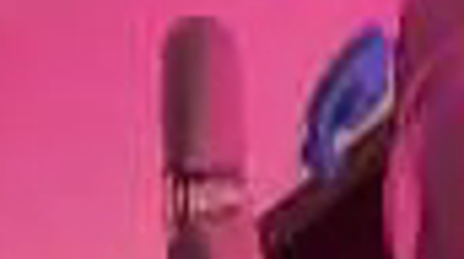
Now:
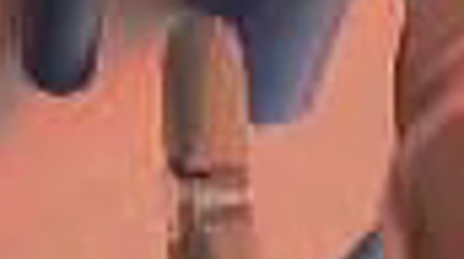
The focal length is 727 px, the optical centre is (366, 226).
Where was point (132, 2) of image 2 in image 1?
out of view
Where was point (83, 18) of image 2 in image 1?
out of view
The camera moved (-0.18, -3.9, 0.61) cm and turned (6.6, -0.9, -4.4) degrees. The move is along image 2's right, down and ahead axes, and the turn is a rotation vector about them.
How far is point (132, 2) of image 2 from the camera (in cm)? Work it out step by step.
Same point in image 1: out of view, so can't triangulate
Depth by eye ≈ 14.4 cm
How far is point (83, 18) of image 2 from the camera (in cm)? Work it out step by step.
Same point in image 1: out of view, so can't triangulate
Depth by eye ≈ 11.5 cm
